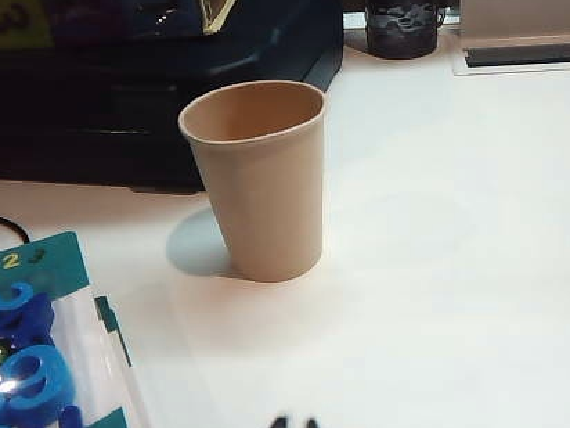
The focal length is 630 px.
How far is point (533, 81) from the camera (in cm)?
56.4
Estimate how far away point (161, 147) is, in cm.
42.0
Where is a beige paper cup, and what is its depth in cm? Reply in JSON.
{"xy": [259, 179], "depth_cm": 30.6}
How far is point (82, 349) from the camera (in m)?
0.253
